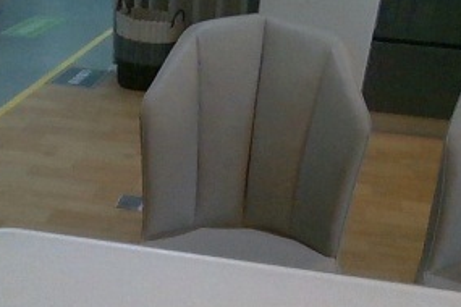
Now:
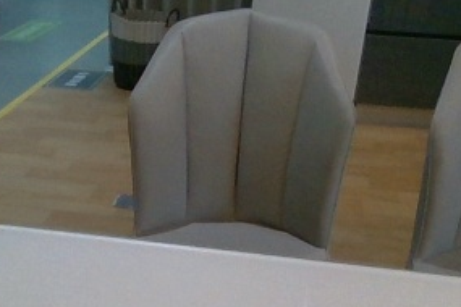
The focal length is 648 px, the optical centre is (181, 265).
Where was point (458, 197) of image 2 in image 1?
out of view
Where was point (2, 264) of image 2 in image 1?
[17, 269]
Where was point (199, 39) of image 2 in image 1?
[214, 43]
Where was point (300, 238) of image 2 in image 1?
[309, 246]
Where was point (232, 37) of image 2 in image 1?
[247, 43]
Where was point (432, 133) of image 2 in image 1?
[447, 144]
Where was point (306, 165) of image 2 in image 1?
[318, 173]
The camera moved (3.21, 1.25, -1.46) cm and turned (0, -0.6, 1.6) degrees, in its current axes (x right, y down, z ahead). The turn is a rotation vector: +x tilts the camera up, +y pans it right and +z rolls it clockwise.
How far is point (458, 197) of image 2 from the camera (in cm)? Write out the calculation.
In image 1: out of view, so can't triangulate
Depth ≈ 133.6 cm
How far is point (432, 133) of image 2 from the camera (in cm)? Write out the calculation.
In image 1: (447, 144)
Lens distortion: small
Without the rotation = (447, 144) rotated by (0, 0.6, -1.6) degrees = (451, 136)
Parallax in x = 451 - 432 = 19 px
Pixels from centre = 451 - 181 = 270 px
Depth = (focal length · move right - pixels from centre · move ahead) / parallax = (648 · 3.21 - 270 · (-1.46)) / 19 = (2080.08 - (-394.2)) / 19 = 2474.28 / 19 = 130.2 cm
